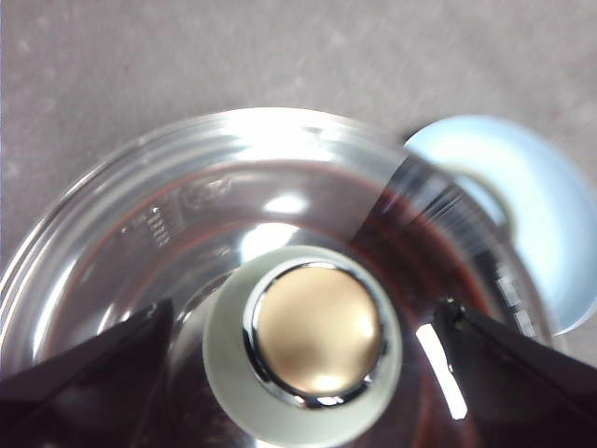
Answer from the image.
**In which direction and by how much should the end effector translate sideways to align with the knob at (312,330)?**
0.2 centimeters to the right

**How far does the knob at (312,330) lie from the point of view of this shot?
[A] 12.6 centimeters [B] 6.4 centimeters [C] 9.0 centimeters [D] 4.5 centimeters**
[A]

